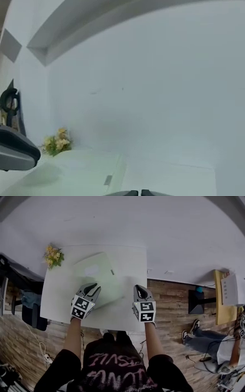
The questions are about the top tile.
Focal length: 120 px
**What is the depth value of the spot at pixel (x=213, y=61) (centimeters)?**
Around 32.6 cm.

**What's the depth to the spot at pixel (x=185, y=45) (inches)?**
Around 15.0 in.

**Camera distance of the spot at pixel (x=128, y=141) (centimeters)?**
Around 49.8 cm.

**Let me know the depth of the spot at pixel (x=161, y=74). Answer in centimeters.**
Around 42.6 cm.

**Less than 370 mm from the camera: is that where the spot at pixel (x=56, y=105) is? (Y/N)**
N.

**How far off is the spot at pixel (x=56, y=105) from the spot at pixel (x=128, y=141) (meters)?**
Around 0.625 m.

